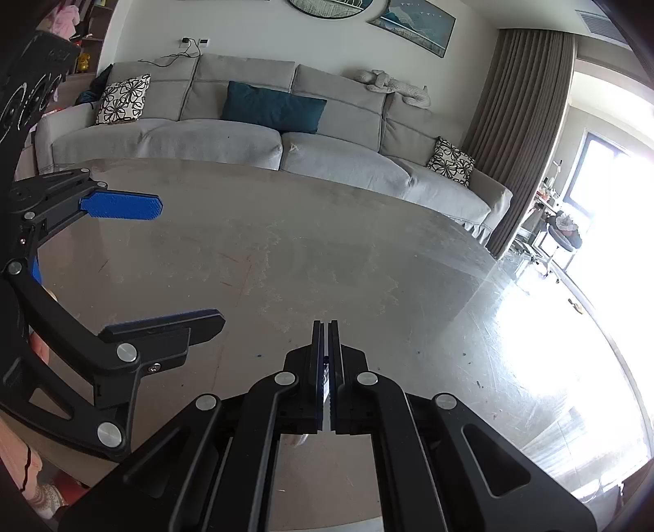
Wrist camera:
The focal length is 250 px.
I want to know how far the spot at pixel (264, 81) is from the camera. I need it in millimetres. A rough figure will do. Spell it out. Answer: One thousand three hundred fifty-one millimetres
The spot at pixel (287, 476) — depth? I need it in millimetres. A rough figure will do. Spell it out. Answer: One hundred thirty-three millimetres
Looking at this photo, what's the depth of the spot at pixel (178, 268)? I need it in millimetres. A rough figure will do. Spell it out. Answer: Two hundred sixty-one millimetres
Camera-to-spot at pixel (364, 192) range? I need it in millimetres. A rough figure will do. Spell it out. Answer: Six hundred seventy-six millimetres
Measure the spot at pixel (287, 476) to the spot at pixel (264, 81), straight line. I need it in millimetres. A rough figure will do. Spell it out. Answer: One thousand nine hundred forty-five millimetres
Which is the closer of the two, the spot at pixel (297, 484) or the spot at pixel (537, 257)? Answer: The spot at pixel (297, 484)
Tell me the distance from the viewpoint to the spot at pixel (524, 285). I need it in millimetres. A rough figure will do. Spell it out. Answer: One thousand six hundred ninety-seven millimetres
How far from the spot at pixel (524, 285) is the spot at pixel (178, 268)? I need it in millimetres. A rough figure will do. Spell it out. Answer: Two thousand three hundred eighty-six millimetres
